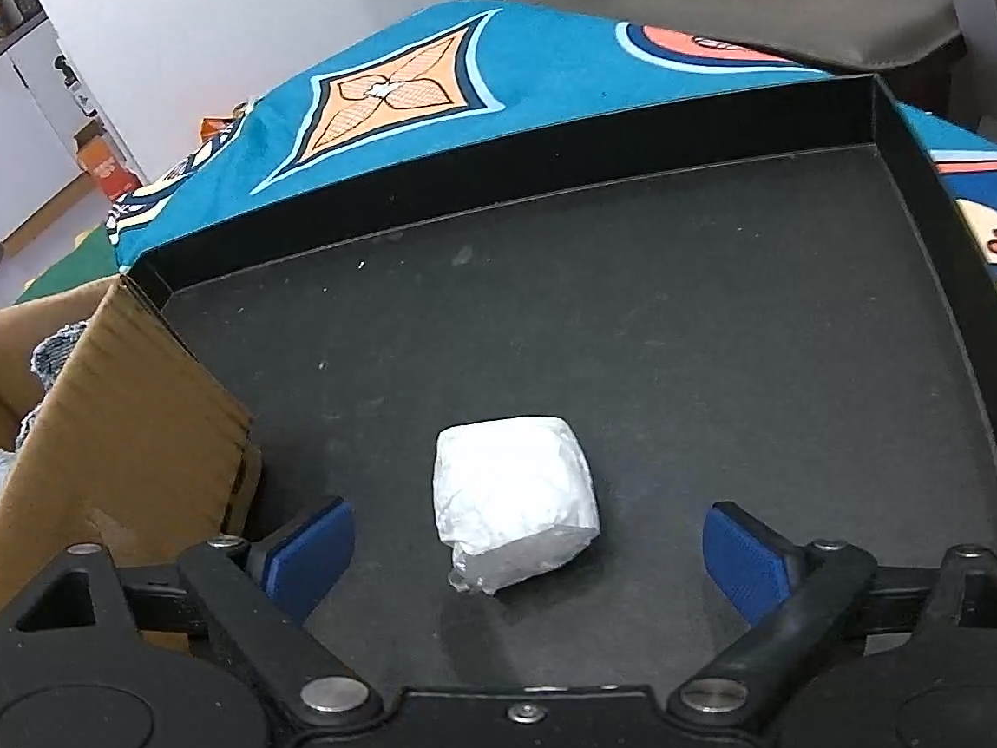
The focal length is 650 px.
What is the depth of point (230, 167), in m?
0.441
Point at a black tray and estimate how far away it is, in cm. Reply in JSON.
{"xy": [751, 298], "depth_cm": 21.2}
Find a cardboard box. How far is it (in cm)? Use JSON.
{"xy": [129, 459], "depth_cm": 15.7}
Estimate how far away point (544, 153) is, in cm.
26.9
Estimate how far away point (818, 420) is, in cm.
17.6
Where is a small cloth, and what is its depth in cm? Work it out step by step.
Location: (510, 482)
Edge pixels: (497, 420), (529, 576)
Size in the image = sqrt((529 - 497)**2 + (576 - 420)**2) = 159 px
Actual size ~ 4.3 cm
Depth = focal length * actual size / size in the image = 650 * 4.3 / 159 = 17.6 cm
